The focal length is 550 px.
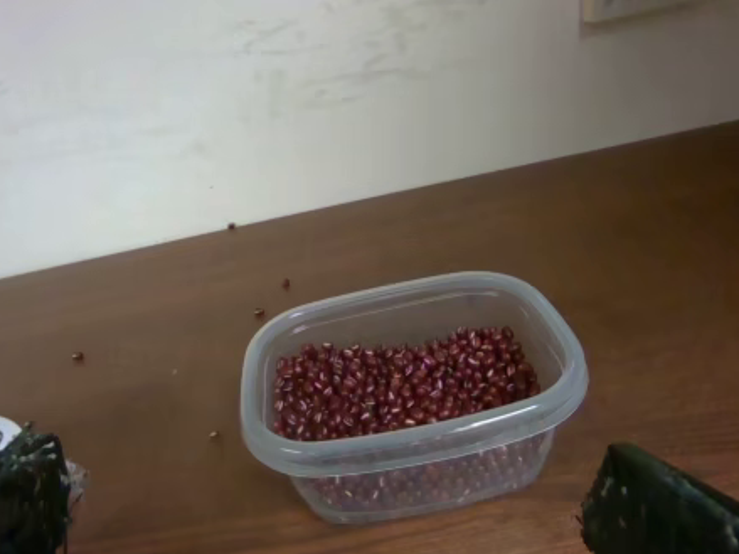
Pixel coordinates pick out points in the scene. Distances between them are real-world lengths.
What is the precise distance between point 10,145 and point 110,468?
1.285 ft

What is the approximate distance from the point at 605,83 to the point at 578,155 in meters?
0.082

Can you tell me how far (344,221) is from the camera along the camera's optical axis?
59.1 centimetres

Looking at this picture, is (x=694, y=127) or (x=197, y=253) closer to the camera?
(x=197, y=253)

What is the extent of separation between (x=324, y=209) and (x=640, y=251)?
327 millimetres

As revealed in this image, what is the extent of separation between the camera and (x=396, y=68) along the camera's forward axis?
1.855 feet

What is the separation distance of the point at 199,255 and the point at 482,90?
0.352 m

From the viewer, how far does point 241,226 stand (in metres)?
0.622

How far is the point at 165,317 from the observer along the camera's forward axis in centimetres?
47.8

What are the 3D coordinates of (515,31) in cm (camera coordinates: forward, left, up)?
(56.6, -15.0, 25.4)

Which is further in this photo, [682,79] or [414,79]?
[682,79]

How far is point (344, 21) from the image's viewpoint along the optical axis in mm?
534

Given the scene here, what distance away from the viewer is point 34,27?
1.615 ft

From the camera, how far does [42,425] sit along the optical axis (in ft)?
1.236

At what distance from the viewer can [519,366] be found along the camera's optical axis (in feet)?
0.976

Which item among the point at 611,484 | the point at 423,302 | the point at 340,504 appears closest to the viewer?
the point at 611,484

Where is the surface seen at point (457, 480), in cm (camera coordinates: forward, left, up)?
(25.6, -4.0, -9.4)

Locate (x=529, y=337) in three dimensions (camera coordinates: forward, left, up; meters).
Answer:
(0.295, -0.084, -0.032)

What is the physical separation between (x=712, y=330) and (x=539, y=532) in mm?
192

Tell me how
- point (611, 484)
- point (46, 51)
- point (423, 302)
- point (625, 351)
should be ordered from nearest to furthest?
point (611, 484) → point (423, 302) → point (625, 351) → point (46, 51)

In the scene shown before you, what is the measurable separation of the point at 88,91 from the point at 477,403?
484mm

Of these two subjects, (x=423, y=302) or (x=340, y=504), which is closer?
(x=340, y=504)

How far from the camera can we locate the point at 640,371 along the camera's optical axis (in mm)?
340
